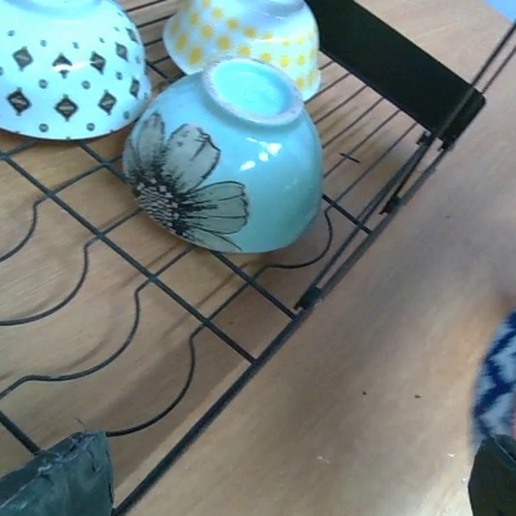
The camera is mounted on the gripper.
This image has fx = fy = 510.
Prompt: Could you estimate how far the flower near <166, 171> is from the fingertips of the gripper? [centimeters]
Response: 19.3

Prompt: Which would be closer to the fingertips, the dish rack near <43, 314> or the patterned bowl near <43, 55>?
Response: dish rack

Prompt: The yellow-dotted bowl near <258, 18>, relative to the gripper: left side or right side?
Response: left

Prompt: Measured only along the gripper's pointing direction, how far away from the fingertips is the yellow-dotted bowl near <258, 18>? [centimeters]
Response: 29.9

Prompt: In the gripper's frame of reference, is the yellow-dotted bowl near <258, 18> up or down from the jaws' axis, and how much? [centimeters]
Response: up by 8.6

